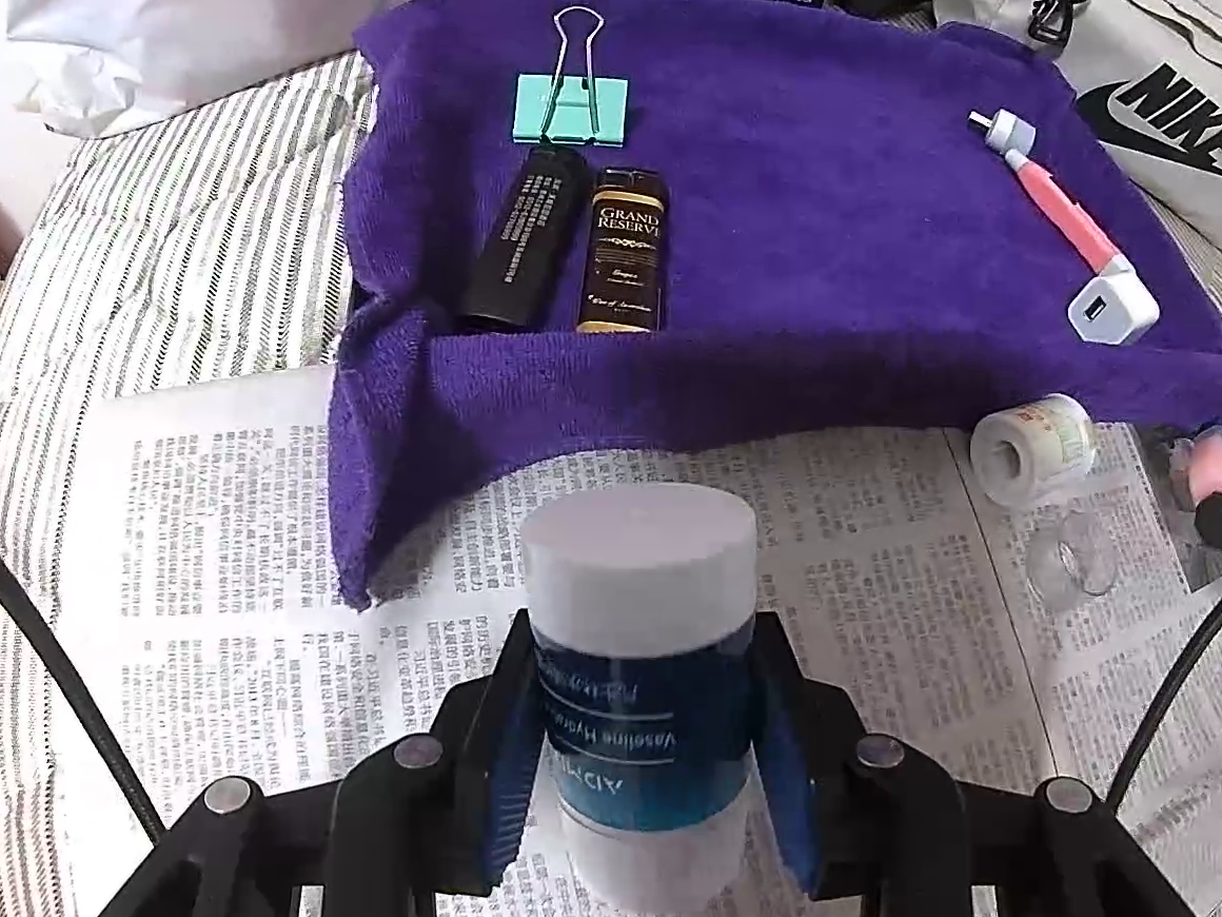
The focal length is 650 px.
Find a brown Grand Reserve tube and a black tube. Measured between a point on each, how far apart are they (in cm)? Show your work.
Brown Grand Reserve tube: at (627, 248), depth ≈ 18.6 cm
Black tube: at (517, 238), depth ≈ 18.2 cm
Offset in the image plane ≈ 3.3 cm
Depth offset = 18.6 - 18.2 = 0.4 cm
Straight-line distance = √(offset in the image plane² + depth offset²) = √(3.3² + 0.4²) = 3.3 cm
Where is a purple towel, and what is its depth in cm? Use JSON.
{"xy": [812, 238], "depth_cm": 21.4}
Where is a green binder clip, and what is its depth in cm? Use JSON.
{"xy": [572, 102], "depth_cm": 21.4}
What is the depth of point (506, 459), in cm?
16.2
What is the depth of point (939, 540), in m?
0.174
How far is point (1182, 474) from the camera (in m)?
0.202
